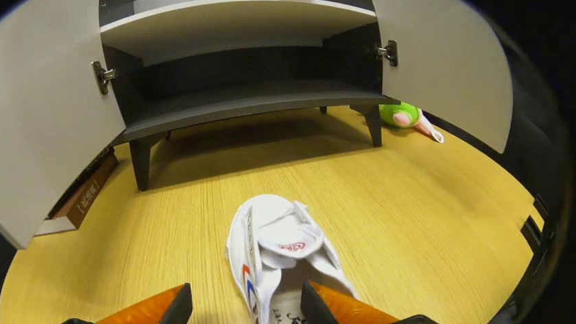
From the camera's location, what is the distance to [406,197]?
11.31 inches

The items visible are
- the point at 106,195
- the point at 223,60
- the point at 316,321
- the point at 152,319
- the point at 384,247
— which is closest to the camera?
the point at 152,319

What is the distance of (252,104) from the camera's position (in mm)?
286

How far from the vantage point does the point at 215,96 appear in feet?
1.247

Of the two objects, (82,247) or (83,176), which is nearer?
(82,247)

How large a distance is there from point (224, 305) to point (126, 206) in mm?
253

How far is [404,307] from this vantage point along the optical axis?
0.142 m

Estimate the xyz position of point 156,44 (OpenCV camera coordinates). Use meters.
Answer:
(-0.265, -0.313, 0.353)

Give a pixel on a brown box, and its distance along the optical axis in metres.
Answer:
(85, 197), 0.263 metres

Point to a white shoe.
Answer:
(280,274)

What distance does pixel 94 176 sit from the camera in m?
0.308

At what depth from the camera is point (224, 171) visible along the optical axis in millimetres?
358

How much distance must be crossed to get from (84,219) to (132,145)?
177 mm

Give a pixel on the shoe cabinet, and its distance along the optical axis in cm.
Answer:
(239, 76), 53.9 cm

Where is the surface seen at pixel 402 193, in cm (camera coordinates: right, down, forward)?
(17.5, 4.6, 29.6)

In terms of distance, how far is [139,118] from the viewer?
0.303m

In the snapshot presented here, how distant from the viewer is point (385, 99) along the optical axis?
33.4 cm

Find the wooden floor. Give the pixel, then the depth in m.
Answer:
(417, 221), 0.245 m

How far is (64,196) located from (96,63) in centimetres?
25.9

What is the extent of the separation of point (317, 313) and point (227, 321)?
9.9 centimetres

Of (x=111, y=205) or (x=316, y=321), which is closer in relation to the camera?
(x=316, y=321)
